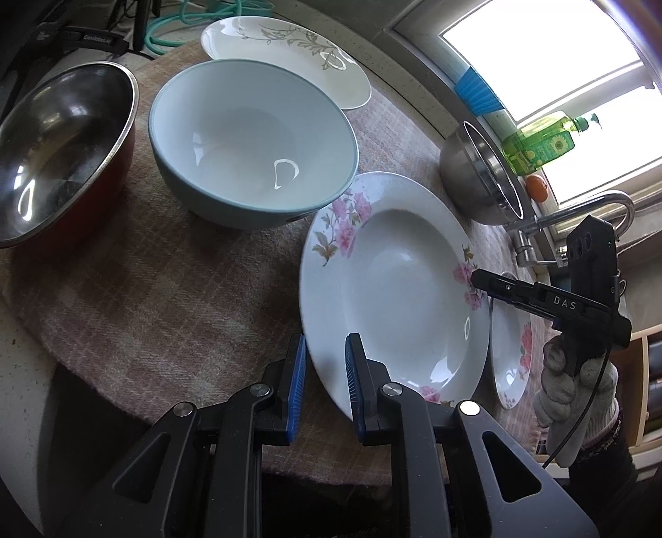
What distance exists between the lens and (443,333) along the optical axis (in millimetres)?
205

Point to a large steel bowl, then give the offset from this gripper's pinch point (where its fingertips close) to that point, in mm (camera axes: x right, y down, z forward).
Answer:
(480, 174), offset (165, -143, 90)

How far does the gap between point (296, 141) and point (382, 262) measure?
104 mm

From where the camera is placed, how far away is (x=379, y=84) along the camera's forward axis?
0.36 meters

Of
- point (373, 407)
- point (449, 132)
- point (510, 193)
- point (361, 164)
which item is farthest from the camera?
point (449, 132)

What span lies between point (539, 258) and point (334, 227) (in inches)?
29.41

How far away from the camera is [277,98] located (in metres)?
0.13

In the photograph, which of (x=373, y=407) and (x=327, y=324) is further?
(x=327, y=324)

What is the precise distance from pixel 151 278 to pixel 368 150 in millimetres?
213

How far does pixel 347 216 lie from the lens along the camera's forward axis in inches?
6.25

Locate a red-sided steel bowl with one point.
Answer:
(62, 153)

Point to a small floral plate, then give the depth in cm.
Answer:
(511, 360), 28.1 cm

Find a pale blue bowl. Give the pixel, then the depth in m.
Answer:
[252, 140], 0.134 m

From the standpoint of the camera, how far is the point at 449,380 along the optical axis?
18.6 cm

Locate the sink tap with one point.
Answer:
(567, 214)

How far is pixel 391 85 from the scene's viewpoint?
0.38 meters

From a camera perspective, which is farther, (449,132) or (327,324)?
(449,132)

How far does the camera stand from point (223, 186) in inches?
4.65

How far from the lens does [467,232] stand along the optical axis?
29.1 cm

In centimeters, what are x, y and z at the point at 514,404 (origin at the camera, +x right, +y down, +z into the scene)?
(24.5, 16.9, 23.2)

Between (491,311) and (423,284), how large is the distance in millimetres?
100

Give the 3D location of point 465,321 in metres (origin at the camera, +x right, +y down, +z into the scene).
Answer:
(0.132, 0.044, 0.213)
